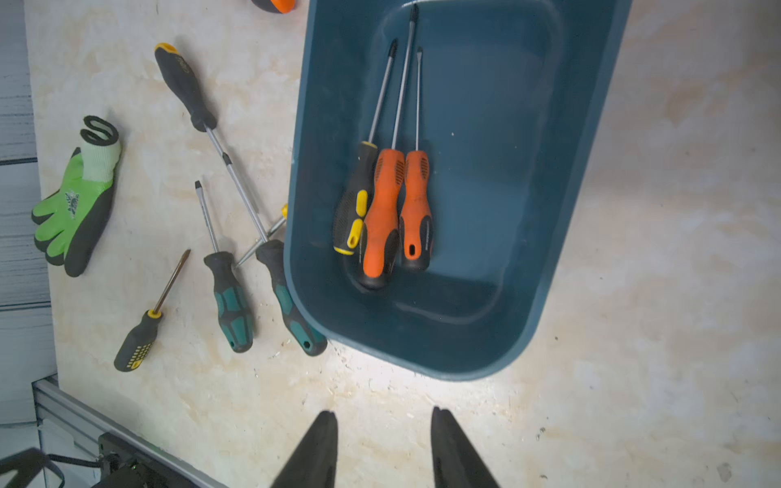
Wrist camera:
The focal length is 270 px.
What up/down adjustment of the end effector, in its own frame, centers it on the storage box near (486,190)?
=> up by 0.040 meters
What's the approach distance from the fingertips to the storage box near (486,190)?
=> approximately 0.139 meters
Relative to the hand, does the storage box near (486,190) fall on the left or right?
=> right
